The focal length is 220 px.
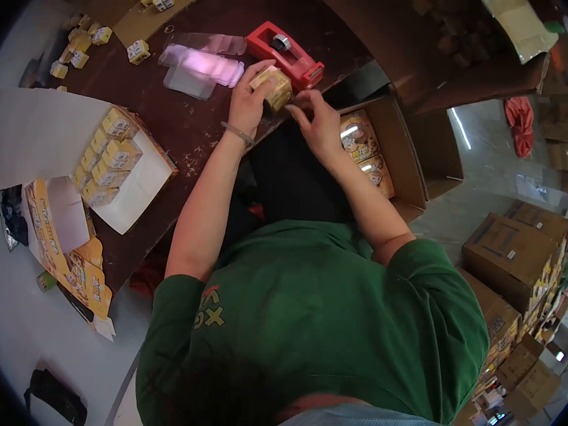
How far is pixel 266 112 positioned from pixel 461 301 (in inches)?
16.81

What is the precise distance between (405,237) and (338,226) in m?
0.14

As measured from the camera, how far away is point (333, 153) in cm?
35.8

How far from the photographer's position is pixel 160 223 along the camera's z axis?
451mm

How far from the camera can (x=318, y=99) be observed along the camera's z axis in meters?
0.32

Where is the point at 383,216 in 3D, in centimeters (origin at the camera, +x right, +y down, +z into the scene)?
(18.1, 0.7, 37.0)

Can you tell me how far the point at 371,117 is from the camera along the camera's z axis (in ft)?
2.40

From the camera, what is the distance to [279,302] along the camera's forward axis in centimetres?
22.1

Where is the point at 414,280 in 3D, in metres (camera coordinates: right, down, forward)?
(0.159, 0.084, 0.225)

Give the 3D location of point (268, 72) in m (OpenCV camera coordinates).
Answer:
(-0.027, -0.222, 0.293)

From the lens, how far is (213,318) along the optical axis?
0.671 ft

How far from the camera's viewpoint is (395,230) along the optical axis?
37.4 centimetres

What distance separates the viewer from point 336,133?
35.0cm

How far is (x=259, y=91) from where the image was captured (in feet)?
0.94

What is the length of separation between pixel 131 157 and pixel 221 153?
22.9cm

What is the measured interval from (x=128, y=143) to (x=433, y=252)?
59.7 centimetres
